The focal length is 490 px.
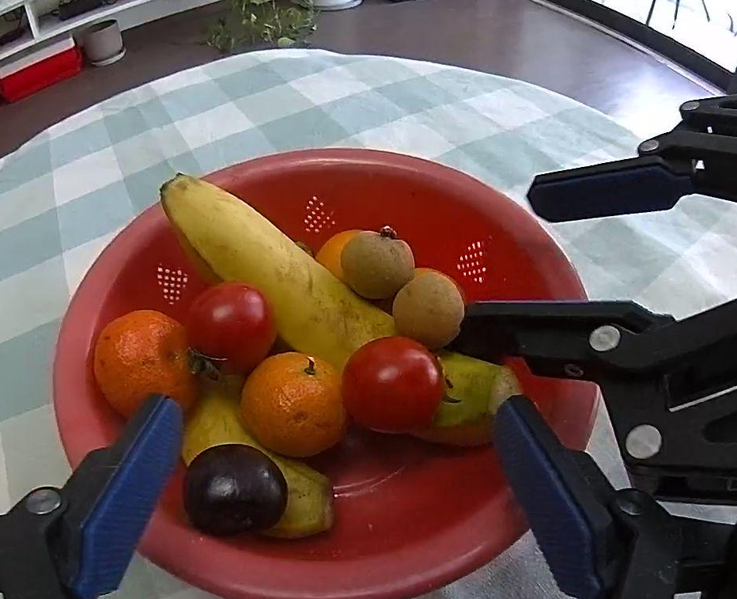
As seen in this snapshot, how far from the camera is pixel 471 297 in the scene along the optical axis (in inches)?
8.80

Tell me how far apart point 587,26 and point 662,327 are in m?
2.402

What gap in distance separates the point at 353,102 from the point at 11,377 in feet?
1.036

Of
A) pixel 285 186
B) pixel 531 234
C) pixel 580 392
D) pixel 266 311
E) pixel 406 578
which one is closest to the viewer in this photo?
pixel 406 578

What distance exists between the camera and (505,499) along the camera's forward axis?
125 millimetres

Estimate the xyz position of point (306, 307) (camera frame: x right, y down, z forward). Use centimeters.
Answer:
(-2.4, 0.3, 18.8)

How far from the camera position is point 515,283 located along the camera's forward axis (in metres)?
0.199

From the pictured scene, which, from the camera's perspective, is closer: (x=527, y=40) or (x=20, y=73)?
(x=20, y=73)

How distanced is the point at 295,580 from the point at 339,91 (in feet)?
1.215

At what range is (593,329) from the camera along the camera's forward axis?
0.399ft

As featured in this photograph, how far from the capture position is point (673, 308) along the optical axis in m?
0.238

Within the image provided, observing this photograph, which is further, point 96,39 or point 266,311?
point 96,39

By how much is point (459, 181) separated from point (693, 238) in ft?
0.608

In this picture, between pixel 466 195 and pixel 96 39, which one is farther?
pixel 96 39

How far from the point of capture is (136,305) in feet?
0.638

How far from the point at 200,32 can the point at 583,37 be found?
5.332 ft

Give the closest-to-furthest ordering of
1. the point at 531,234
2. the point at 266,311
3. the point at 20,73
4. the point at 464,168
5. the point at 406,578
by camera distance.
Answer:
the point at 406,578, the point at 266,311, the point at 531,234, the point at 464,168, the point at 20,73

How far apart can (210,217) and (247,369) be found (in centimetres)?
6.2

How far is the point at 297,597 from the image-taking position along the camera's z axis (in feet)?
0.353

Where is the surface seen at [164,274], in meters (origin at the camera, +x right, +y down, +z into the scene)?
(-0.092, -0.011, 0.208)

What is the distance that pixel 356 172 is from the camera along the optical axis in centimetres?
23.1

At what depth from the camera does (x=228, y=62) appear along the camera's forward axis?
434 millimetres

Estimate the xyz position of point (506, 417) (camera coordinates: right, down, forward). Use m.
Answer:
(0.032, 0.027, 0.108)
